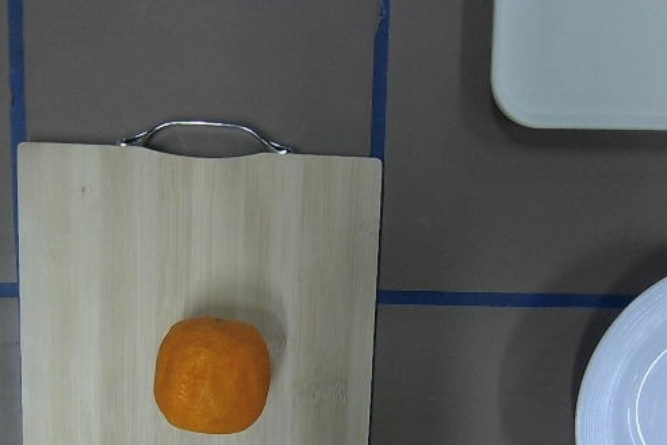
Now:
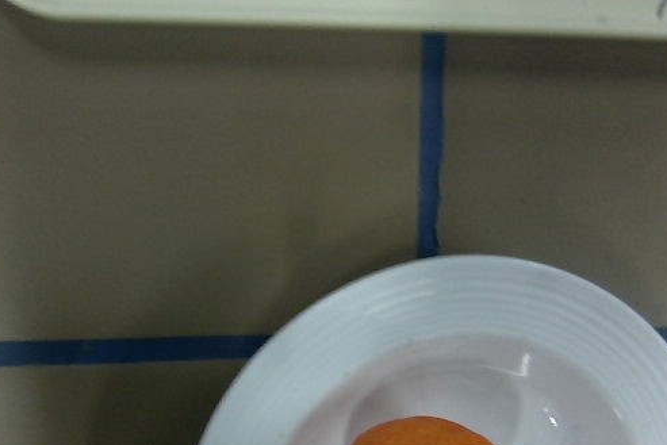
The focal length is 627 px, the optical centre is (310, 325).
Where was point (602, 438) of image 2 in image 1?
out of view
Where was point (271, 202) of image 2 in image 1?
[623, 221]
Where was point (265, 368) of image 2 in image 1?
[632, 309]
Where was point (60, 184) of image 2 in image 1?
[514, 209]
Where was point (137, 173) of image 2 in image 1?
[554, 204]
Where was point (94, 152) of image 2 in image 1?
[533, 192]
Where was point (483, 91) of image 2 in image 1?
out of view
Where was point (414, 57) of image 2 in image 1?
out of view
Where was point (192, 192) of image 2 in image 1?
[581, 215]
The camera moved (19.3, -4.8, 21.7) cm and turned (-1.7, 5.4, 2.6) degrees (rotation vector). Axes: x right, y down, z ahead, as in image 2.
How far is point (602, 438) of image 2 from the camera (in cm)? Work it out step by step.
Match in image 1: out of view, so can't triangulate
Depth by eye ≈ 26.6 cm
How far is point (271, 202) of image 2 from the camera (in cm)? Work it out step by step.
Match in image 1: (623, 221)
Lens distortion: small
Without the rotation = (623, 221) rotated by (1.7, -5.4, -2.6) degrees = (549, 194)
Shift in x = 549 - 271 = 278 px
Pixels from centre = 549 - 310 = 239 px
Depth = (focal length * move right - pixels from centre * move ahead) / shift = (627 * 19.3 - 239 * 21.7) / 278 = (12101.1 - 5186.3) / 278 = 6914.8 / 278 = 24.9 cm
